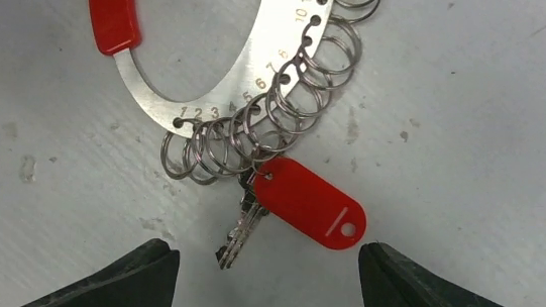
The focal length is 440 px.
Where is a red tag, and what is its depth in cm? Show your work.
Pixel: (303, 199)
Edge pixels: (261, 172), (360, 237)
Apparent size = sqrt((360 - 261)**2 + (237 - 172)**2) = 118 px
Real size ~ 4.7 cm
Depth = focal length * real size / apparent size = 440 * 4.7 / 118 = 17.5 cm
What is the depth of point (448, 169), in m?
0.172
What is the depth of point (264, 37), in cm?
16.8
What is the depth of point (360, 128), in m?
0.171
